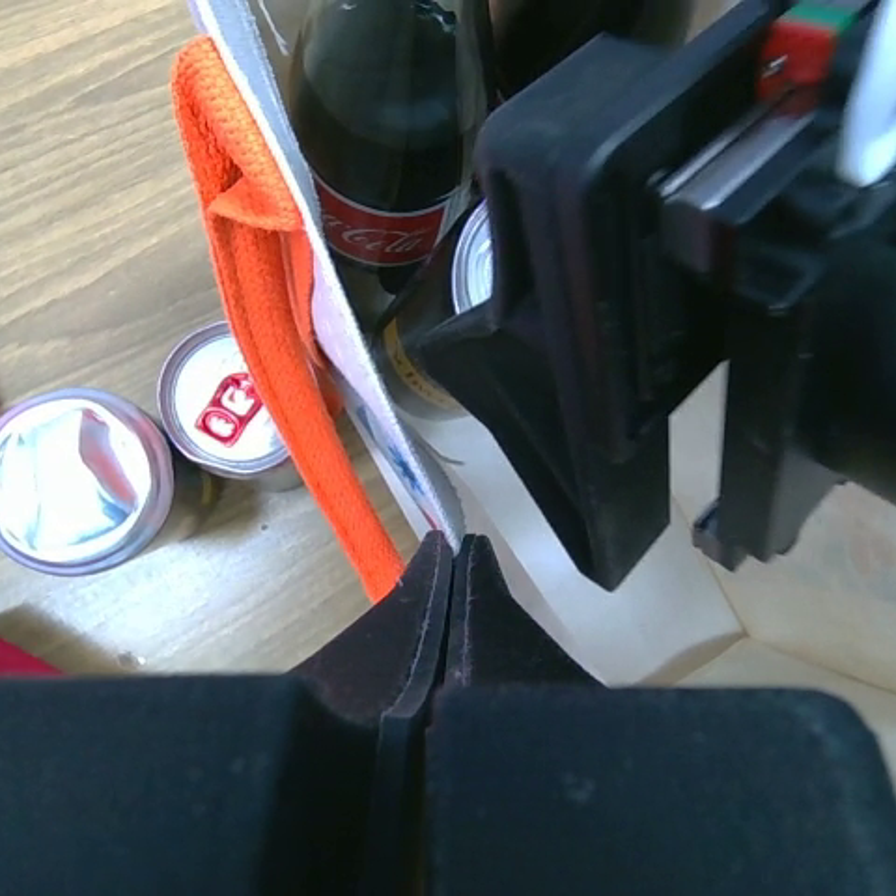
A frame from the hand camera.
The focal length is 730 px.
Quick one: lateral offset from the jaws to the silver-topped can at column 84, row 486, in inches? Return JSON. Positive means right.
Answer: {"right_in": -4.4}
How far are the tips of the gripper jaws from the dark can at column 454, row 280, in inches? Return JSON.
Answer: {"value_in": 2.8}
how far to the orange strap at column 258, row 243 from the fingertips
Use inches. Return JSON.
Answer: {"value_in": 2.8}
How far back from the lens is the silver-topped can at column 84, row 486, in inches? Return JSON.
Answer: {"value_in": 8.4}
